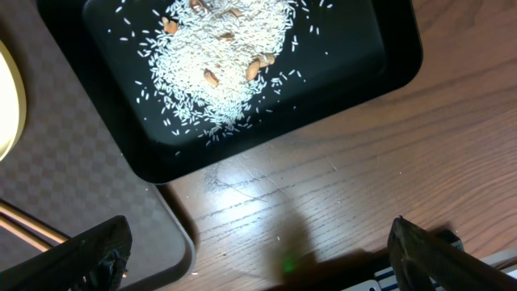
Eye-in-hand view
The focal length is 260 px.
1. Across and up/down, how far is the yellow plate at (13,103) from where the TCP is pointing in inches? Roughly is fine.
That's 9 in left and 0 in up.
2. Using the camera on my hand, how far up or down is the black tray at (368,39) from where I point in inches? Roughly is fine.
2 in up relative to the gripper axis.
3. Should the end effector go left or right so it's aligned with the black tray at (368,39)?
I'd say right.
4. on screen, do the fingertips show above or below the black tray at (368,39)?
The fingertips appear below the black tray at (368,39) in the camera image.
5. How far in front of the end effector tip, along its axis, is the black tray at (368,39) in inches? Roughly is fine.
Close to 8 in.
